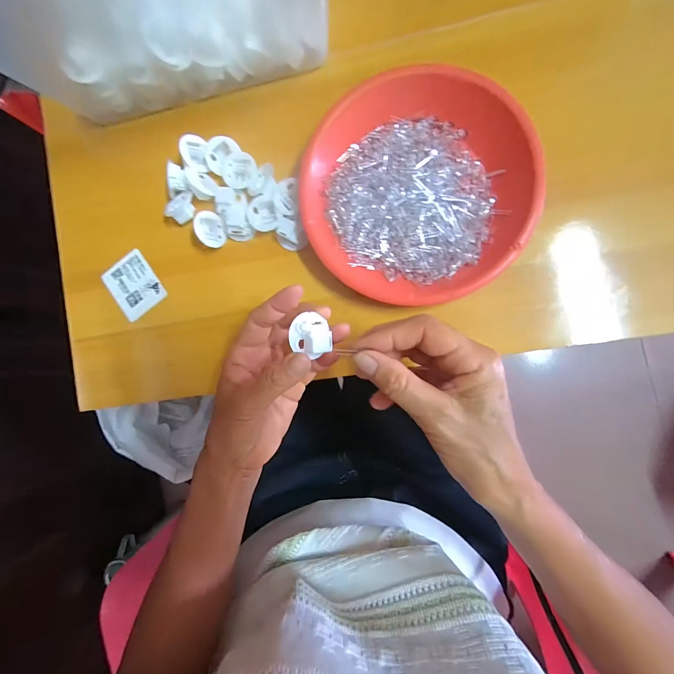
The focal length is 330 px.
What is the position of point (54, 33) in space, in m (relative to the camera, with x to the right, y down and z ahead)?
(-0.240, -0.257, 0.280)

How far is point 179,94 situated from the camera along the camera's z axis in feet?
1.115

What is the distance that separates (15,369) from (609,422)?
128.4cm

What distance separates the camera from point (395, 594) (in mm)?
243

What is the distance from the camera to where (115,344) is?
33.7cm

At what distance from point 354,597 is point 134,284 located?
346mm

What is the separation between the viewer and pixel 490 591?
31.2 centimetres

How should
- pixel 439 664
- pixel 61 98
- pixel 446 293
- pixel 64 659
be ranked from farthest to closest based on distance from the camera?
1. pixel 64 659
2. pixel 61 98
3. pixel 446 293
4. pixel 439 664

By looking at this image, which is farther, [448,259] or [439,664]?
[448,259]

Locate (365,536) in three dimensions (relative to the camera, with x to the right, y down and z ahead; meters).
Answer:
(0.025, 0.177, 0.293)

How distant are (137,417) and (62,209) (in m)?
0.350

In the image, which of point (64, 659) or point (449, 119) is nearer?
point (449, 119)

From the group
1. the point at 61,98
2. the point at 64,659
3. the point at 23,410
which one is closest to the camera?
the point at 61,98

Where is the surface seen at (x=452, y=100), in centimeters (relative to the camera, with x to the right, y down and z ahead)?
(9.7, -19.9, 27.7)

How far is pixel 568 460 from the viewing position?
2.536 ft

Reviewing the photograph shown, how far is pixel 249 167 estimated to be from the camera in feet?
1.005

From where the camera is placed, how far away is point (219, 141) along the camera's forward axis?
31.2cm

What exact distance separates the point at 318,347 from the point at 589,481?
0.855 metres

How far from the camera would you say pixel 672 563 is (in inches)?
27.48

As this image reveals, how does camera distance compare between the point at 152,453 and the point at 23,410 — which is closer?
the point at 152,453

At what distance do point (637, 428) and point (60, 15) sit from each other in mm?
1073

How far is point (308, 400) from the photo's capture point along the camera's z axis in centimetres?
39.3

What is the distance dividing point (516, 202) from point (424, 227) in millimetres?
74
